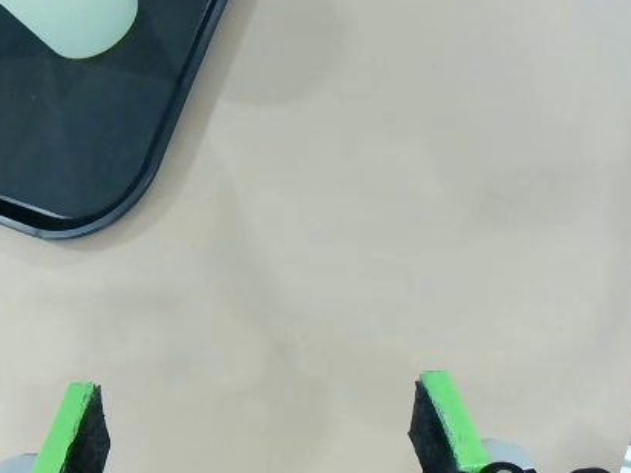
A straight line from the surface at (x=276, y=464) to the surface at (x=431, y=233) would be 143 millimeters long.
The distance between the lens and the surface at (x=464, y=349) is 273 millimeters.
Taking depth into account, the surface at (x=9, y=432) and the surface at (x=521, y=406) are 285 millimeters apart.
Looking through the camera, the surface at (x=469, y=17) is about 312 millimeters away.
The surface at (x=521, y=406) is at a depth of 265 millimeters.
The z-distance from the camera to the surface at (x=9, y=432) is 274 millimeters.
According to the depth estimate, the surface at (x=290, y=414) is 271 millimeters from the camera.
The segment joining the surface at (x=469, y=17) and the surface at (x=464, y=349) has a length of 194 millimeters.
